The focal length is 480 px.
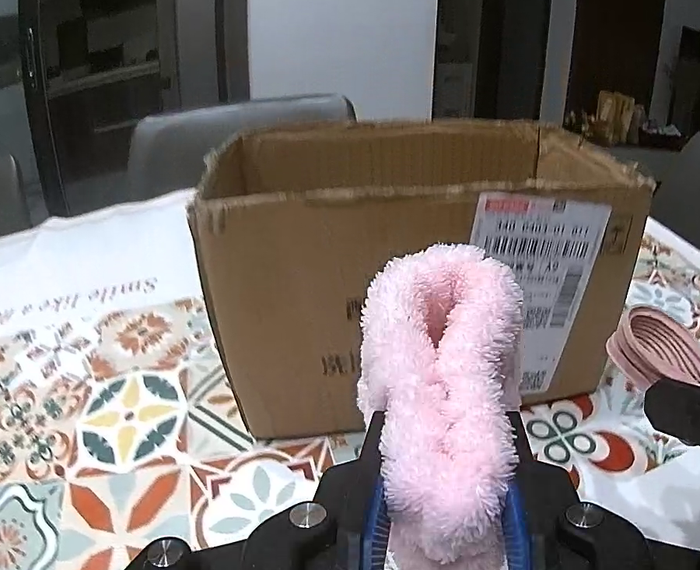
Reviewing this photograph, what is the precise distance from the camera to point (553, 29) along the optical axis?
2.326 meters

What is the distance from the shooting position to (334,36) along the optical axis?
1312mm

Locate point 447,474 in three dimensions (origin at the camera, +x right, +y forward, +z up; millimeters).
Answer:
(18, 85, -36)

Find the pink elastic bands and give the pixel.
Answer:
[666, 351]

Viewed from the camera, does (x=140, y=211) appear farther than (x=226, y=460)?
Yes

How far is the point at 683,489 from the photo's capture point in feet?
0.694

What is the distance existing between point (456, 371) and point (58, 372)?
0.367 m

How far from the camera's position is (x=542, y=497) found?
77 millimetres

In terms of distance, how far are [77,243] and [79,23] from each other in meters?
3.414

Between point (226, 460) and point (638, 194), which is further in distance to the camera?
point (226, 460)

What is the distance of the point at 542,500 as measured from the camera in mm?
76

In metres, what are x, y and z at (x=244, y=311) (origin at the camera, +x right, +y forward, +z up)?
(-0.051, 0.227, -0.012)

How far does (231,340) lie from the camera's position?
235 millimetres

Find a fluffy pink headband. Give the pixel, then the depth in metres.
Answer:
[442,383], 0.102 metres

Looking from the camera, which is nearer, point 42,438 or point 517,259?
point 517,259

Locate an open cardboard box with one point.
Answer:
(419,242)

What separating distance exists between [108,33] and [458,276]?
383.7 cm

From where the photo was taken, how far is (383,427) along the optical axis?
0.098 meters

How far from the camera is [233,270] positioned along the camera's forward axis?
0.215 m

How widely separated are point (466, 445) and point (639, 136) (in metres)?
2.721
